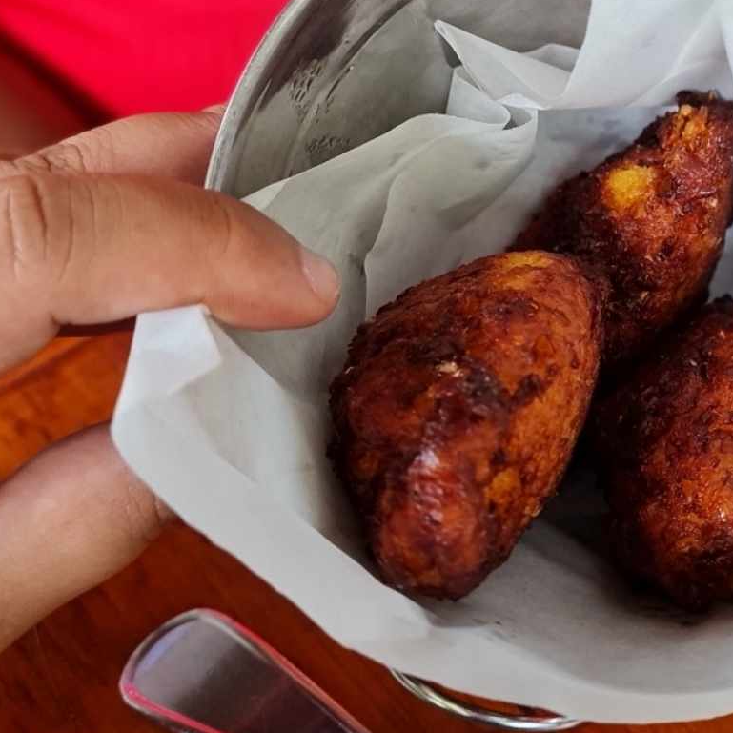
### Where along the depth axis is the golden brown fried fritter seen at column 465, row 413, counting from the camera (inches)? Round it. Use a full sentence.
The camera sees the golden brown fried fritter seen at column 465, row 413 at a depth of 9 in.

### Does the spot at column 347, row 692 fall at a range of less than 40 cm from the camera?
yes

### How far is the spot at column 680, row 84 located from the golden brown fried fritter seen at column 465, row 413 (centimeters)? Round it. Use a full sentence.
In the real scene, the spot at column 680, row 84 and the golden brown fried fritter seen at column 465, row 413 are separated by 9 cm, point to point.

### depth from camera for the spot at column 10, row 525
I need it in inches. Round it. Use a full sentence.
From where the picture was taken, the spot at column 10, row 525 is about 10 in away.

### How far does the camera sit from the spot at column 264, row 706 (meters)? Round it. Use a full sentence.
From the viewpoint of this photo, the spot at column 264, row 706 is 0.28 m away.

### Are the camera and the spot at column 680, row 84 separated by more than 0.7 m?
no

